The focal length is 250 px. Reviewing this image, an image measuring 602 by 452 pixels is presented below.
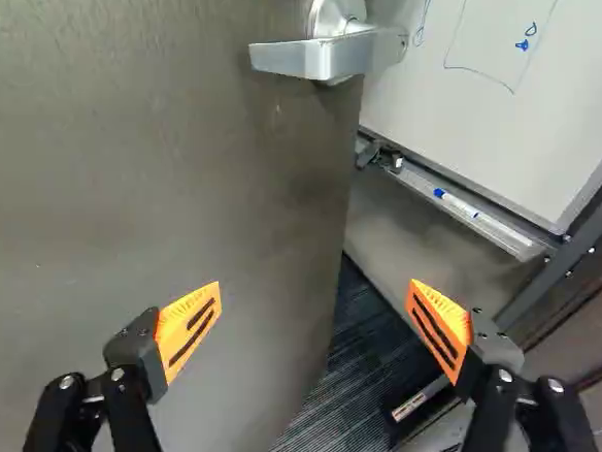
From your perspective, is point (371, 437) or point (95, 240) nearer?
point (95, 240)

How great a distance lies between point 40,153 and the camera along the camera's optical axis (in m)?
0.125

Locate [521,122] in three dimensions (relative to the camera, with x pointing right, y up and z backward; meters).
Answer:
(0.425, 0.200, -0.459)

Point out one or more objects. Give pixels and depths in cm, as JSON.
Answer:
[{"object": "marker", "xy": [456, 203], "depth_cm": 59.1}, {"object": "whiteboard", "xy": [488, 67], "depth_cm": 48.1}]

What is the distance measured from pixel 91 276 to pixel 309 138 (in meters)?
0.233

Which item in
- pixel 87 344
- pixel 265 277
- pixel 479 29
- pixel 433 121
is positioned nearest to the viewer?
pixel 87 344

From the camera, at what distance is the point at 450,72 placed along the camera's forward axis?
1.805 feet

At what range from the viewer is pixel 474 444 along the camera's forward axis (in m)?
0.077

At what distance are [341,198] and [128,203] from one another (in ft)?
1.014

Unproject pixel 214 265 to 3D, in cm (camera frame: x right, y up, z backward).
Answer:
(-8.7, -4.1, -25.2)

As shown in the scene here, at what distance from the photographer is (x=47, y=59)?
114 millimetres

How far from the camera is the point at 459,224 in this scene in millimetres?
744

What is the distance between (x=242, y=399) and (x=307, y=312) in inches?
7.69

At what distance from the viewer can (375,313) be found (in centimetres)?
111.2

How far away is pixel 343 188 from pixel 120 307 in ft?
1.057

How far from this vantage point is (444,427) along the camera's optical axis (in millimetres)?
443

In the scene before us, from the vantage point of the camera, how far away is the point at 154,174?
6.79 inches

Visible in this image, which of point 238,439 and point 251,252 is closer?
point 251,252
